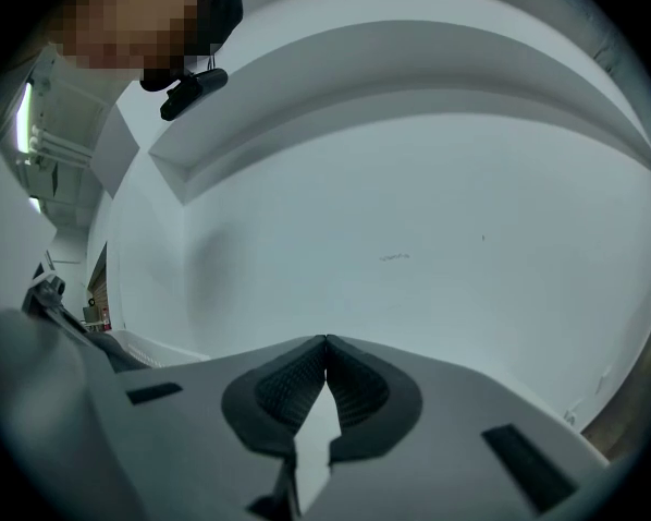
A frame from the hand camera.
The distance between the lens and the surface at (428, 294) is 24.4 cm.
The distance between the lens and the surface at (316, 384) is 9.2 cm.
The distance between the lens and the surface at (229, 234) is 36.2 cm.
The distance between the lens and the surface at (382, 181) is 27.4 cm.
The distance between the lens and the surface at (471, 286) is 22.4 cm.
The distance between the lens and the surface at (235, 241) is 35.5 cm.
Along the camera's viewing axis, the surface at (413, 210) is 25.8 cm out.
The surface at (413, 210) and the surface at (428, 294) are 14.4 cm apart.
